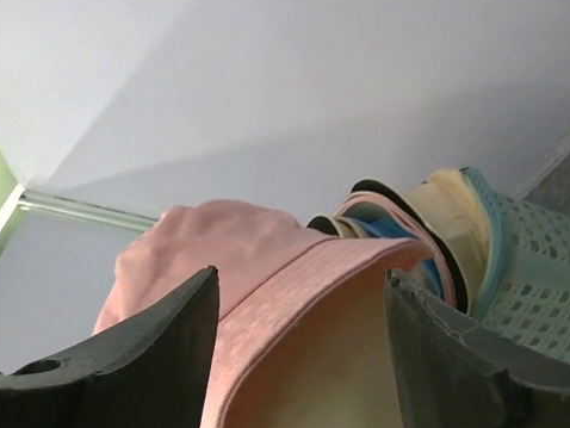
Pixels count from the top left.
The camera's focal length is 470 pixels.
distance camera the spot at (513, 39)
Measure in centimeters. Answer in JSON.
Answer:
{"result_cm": 53.8}
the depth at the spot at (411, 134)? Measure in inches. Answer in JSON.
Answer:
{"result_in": 27.0}
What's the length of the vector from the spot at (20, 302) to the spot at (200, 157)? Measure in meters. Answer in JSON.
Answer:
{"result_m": 0.464}
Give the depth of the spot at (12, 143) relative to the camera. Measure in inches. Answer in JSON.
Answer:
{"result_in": 35.8}
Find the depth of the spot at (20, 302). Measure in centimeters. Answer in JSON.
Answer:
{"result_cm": 91.8}
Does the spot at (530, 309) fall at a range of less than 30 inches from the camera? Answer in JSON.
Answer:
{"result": true}
